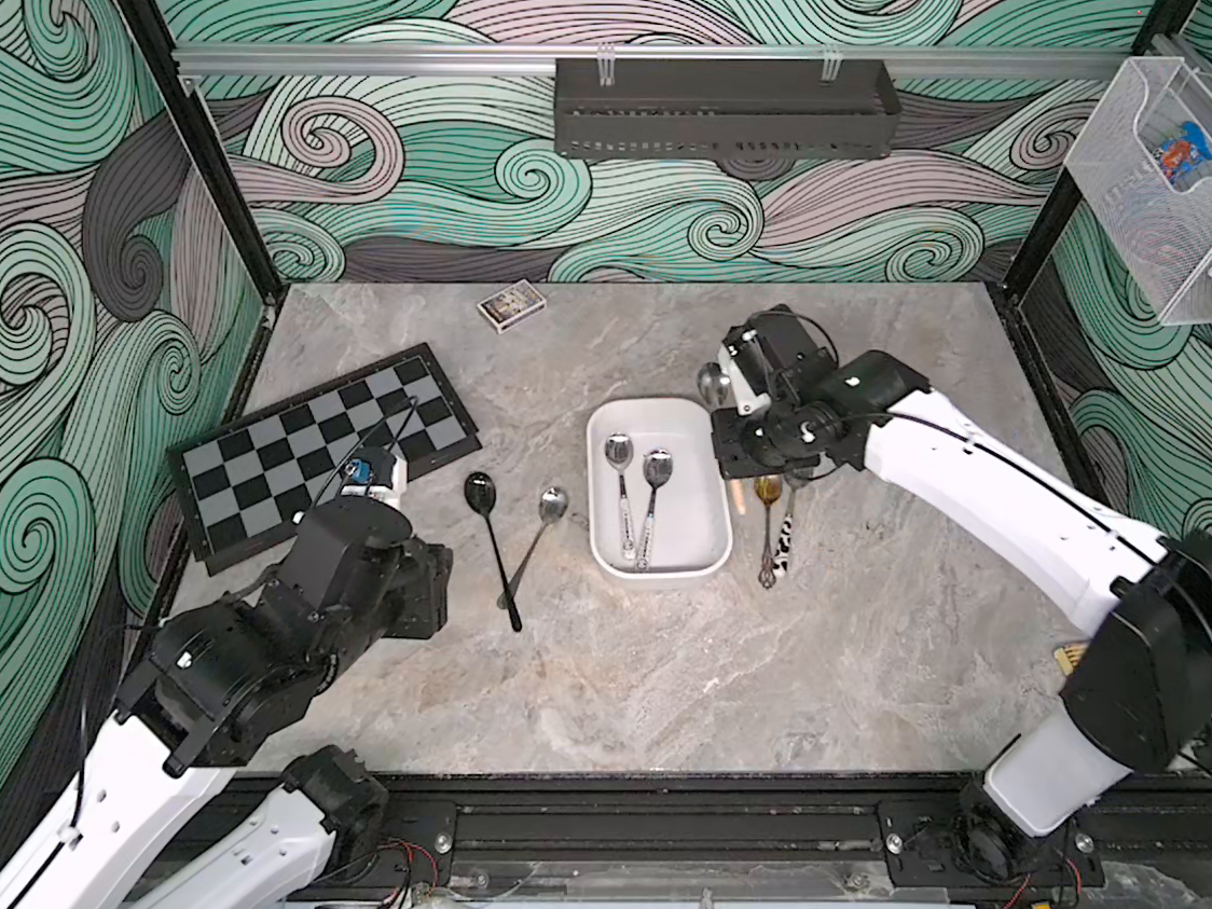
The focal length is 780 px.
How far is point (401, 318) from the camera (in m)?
1.204
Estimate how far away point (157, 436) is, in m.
0.980
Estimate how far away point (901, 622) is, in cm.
89.5
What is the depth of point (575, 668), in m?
0.863
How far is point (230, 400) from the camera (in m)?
1.155
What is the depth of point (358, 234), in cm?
119.9
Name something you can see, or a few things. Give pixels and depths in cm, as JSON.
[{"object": "steel spoon plain handle", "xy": [553, 503], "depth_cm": 97.3}, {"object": "small card box", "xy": [508, 306], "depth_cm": 119.1}]
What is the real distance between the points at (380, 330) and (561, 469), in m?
0.376
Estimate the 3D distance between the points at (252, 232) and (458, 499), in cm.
54.4
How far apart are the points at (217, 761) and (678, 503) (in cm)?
63.1
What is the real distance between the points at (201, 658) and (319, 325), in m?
0.805
